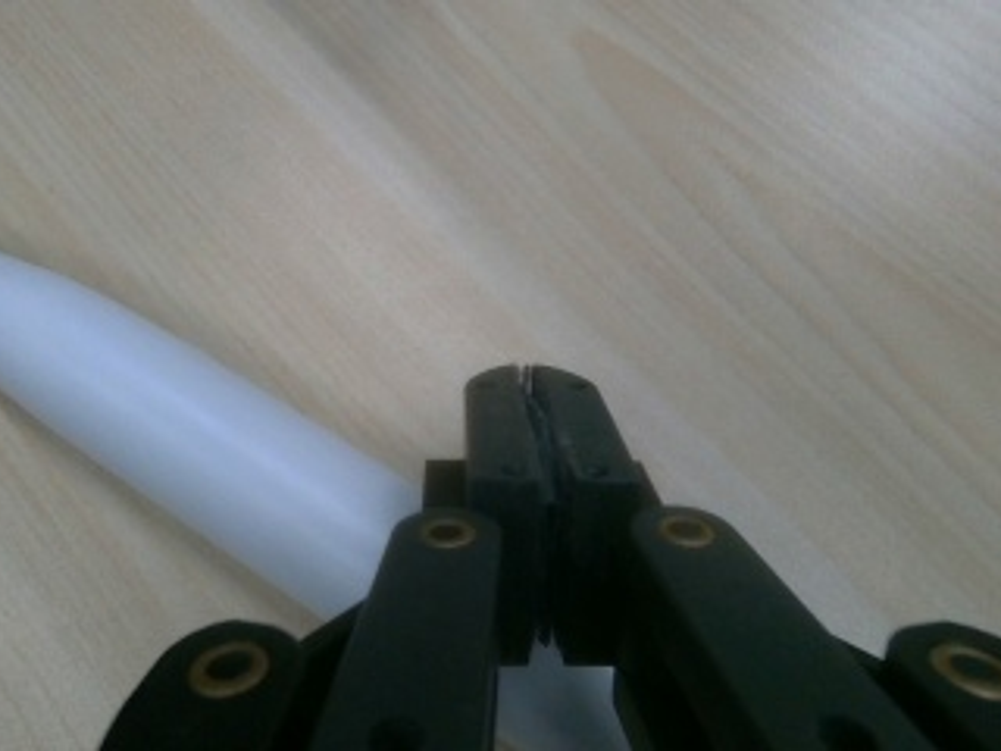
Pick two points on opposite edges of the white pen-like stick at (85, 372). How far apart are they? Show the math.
Physical span ≈ 2.5 cm
Edges: (49, 426), (126, 312)
Span in pixels = √((126 - 49)² + (426 - 312)²) = 138 px
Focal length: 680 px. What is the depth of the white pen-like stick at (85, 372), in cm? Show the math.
Distance from the camera = focal length · physical span / span in pixels = 680 · 2.5 / 138 = 12.3 cm
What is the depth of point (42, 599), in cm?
11.9
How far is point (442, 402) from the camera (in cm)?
13.2
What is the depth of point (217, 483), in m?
0.115
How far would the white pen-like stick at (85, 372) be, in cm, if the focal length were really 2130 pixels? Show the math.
Distance from the camera = focal length · physical span / span in pixels = 2130 · 2.5 / 138 = 38.6 cm
